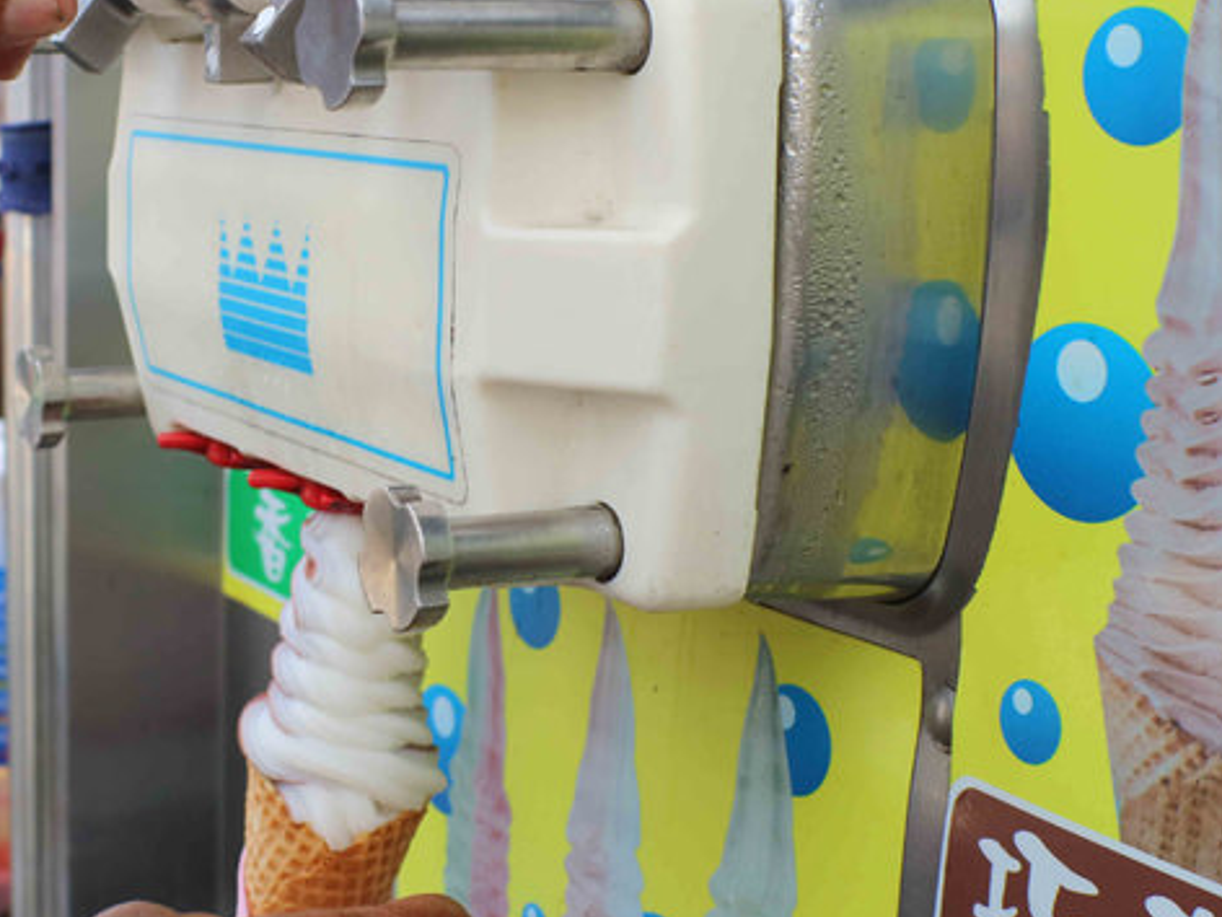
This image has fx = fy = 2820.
In the real scene, the yellow advertising poster @ column 1184, row 506 and the white plastic machine housing @ column 475, row 242 are separated by 212 millimetres, point to point.
In the real scene, point column 291, row 239 and point column 627, row 718 are separated by 238 millimetres, point to point.
In the real scene, point column 1109, row 358 and point column 982, row 376 are separated by 48 millimetres, point to point.
